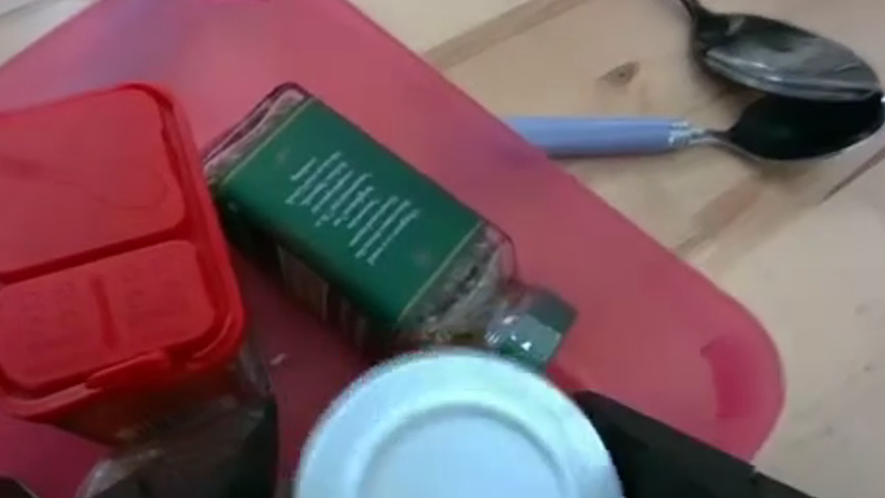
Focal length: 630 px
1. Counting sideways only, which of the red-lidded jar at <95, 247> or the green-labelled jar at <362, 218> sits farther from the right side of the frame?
the red-lidded jar
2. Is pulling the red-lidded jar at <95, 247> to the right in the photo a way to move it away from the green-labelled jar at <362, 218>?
no
